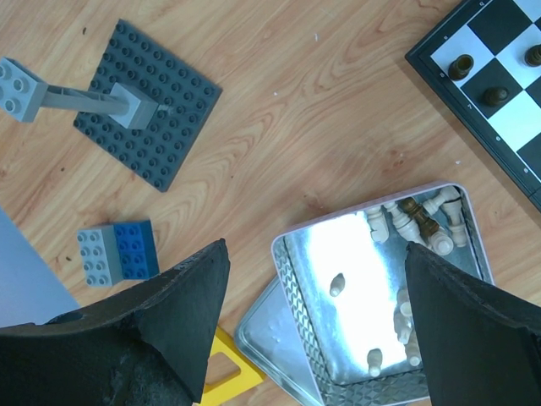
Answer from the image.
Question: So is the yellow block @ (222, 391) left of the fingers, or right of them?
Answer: Left

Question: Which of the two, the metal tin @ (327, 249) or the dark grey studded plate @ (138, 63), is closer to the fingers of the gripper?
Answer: The metal tin

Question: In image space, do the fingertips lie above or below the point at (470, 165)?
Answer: Below

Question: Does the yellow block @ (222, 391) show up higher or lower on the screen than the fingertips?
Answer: Lower

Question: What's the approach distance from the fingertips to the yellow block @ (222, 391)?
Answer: 0.016 m

